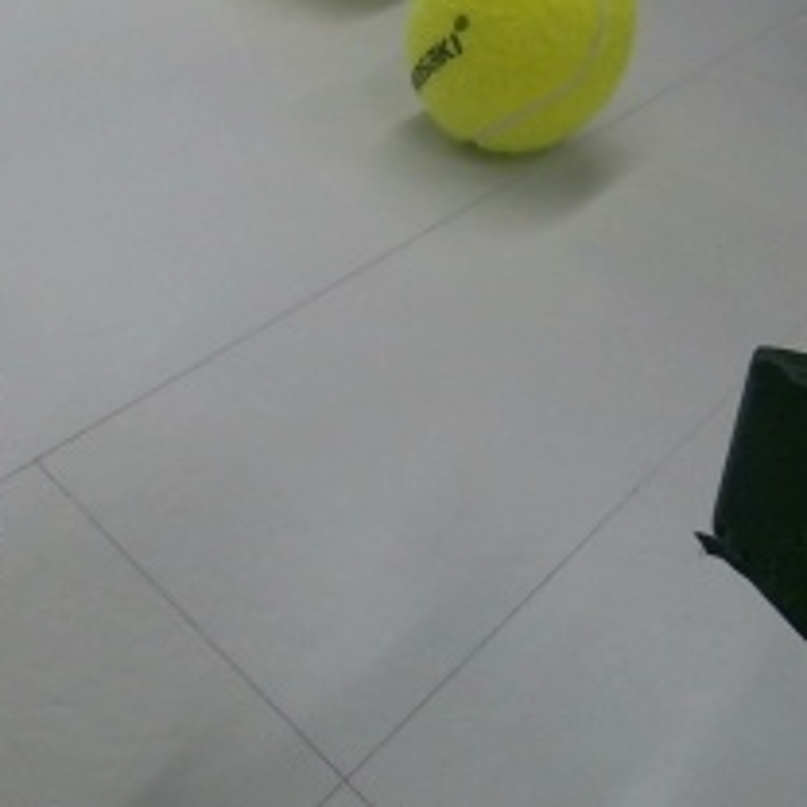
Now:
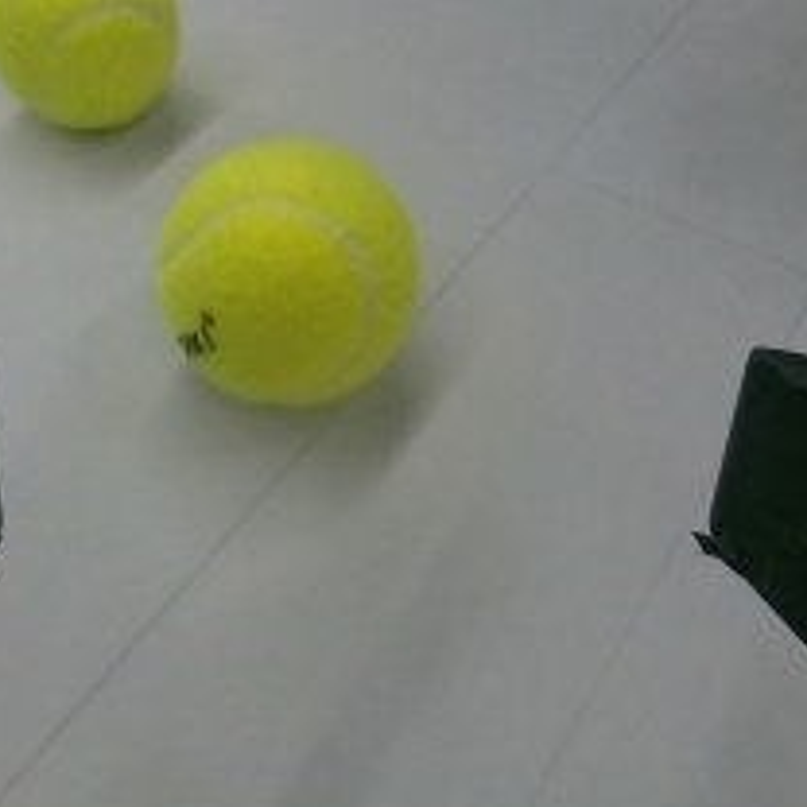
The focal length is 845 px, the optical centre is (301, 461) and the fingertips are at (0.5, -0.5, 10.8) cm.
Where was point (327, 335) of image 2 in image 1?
[561, 47]
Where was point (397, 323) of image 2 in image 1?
[613, 67]
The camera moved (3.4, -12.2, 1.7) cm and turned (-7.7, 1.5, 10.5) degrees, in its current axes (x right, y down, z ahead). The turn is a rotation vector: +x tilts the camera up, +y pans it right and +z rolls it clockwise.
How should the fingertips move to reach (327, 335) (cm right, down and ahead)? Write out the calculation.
In image 1: (561, 47)
Lens distortion: small
With the camera's turn undone = (561, 47) rotated by (7.7, -1.5, -10.5) degrees = (461, -144)
Shift in y = -144 - 335 = -479 px
Pixels from centre = -144 - 461 = -605 px
Depth = (focal length · move down - pixels from centre · move ahead) / shift = (845 · (-12.2) - (-605) · 1.7) / (-479) = (-10309 - (-1028.5)) / (-479) = -9280.5 / (-479) = 19.4 cm
Right of the camera = (x - centre x) · depth / focal length = (327 - 301) · 19.4 / 845 = 0.6 cm
Down from the camera = (y - centre y) · depth / focal length = (335 - 461) · 19.4 / 845 = -2.9 cm
From the fingertips = (right, down, depth) - fingertips = (0.6, -2.9, 19.4) - (0.5, -0.5, 10.8) = (0.1, -2.4, 8.6) cm
Between the fingers? no
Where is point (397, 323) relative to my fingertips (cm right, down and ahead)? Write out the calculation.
In image 1: (613, 67)
Lens distortion: small
With the camera's turn undone = (613, 67) rotated by (7.7, -1.5, -10.5) degrees = (519, -131)
Shift in y = -131 - 323 = -454 px
Pixels from centre = -131 - 461 = -592 px
Depth = (focal length · move down - pixels from centre · move ahead) / shift = (845 · (-12.2) - (-592) · 1.7) / (-454) = (-10309 - (-1006.4)) / (-454) = -9302.6 / (-454) = 20.5 cm
Right of the camera = (x - centre x) · depth / focal length = (397 - 301) · 20.5 / 845 = 2.3 cm
Down from the camera = (y - centre y) · depth / focal length = (323 - 461) · 20.5 / 845 = -3.3 cm
From the fingertips = (right, down, depth) - fingertips = (2.3, -3.3, 20.5) - (0.5, -0.5, 10.8) = (1.8, -2.8, 9.7) cm
Between the fingers? no
